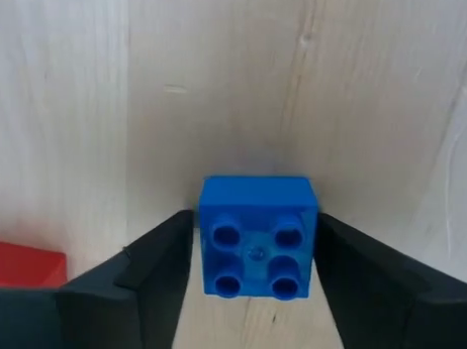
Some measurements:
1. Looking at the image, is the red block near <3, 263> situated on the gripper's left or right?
left
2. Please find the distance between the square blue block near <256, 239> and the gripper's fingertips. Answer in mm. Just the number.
22
